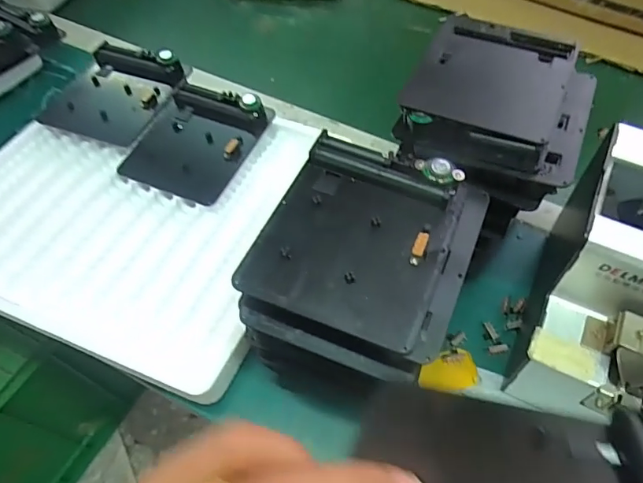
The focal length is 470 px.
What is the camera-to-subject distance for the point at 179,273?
0.427 metres

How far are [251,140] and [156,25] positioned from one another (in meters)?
0.313

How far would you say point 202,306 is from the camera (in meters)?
0.409

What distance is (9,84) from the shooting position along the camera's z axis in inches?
22.68

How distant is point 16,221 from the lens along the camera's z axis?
47.0 centimetres

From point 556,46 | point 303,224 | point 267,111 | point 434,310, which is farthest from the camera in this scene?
point 267,111

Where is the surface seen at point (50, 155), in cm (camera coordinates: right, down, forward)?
(-27.1, -8.7, 51.2)

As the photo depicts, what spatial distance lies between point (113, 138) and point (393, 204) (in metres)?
0.342

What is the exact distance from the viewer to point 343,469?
0.139 m

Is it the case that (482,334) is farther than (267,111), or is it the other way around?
(267,111)

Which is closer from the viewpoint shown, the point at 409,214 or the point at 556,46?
the point at 409,214

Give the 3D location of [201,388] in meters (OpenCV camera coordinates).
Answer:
(-0.085, 0.106, 0.352)

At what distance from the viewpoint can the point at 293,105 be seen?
572mm

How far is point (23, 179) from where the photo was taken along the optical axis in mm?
493

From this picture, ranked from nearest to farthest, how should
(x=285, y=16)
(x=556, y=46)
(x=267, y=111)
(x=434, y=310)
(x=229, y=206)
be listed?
(x=434, y=310)
(x=556, y=46)
(x=229, y=206)
(x=267, y=111)
(x=285, y=16)

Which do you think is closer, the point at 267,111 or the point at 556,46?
the point at 556,46

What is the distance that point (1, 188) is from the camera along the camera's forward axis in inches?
19.08

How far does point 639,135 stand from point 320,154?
0.764 ft

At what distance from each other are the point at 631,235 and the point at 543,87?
136 mm

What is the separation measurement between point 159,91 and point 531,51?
0.383 meters

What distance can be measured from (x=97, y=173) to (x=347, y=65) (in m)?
0.330

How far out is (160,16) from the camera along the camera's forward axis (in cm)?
70.7

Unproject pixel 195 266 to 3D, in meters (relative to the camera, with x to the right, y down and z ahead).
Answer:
(-0.110, 0.023, 0.432)
